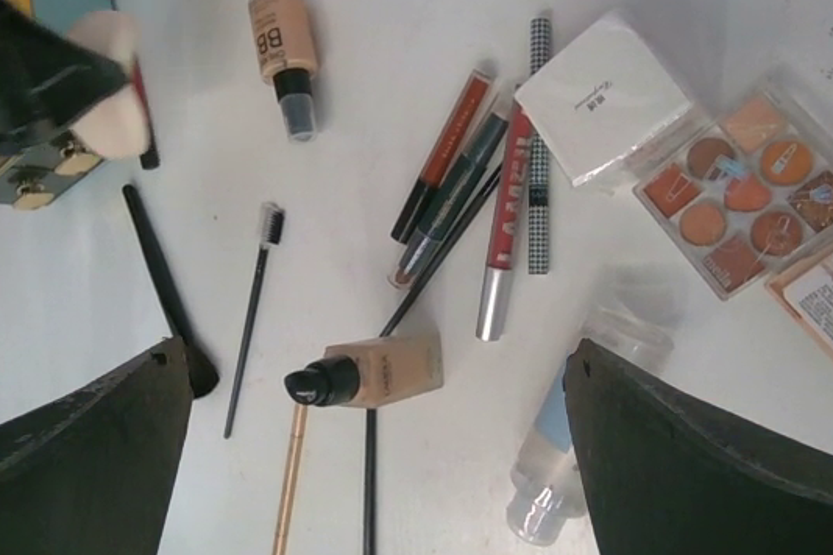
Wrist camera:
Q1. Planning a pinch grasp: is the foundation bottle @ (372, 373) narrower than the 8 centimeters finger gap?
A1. Yes

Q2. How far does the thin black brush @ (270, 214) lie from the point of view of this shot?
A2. Around 46.3 centimeters

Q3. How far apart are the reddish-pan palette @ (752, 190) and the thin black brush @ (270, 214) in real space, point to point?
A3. Around 29.5 centimeters

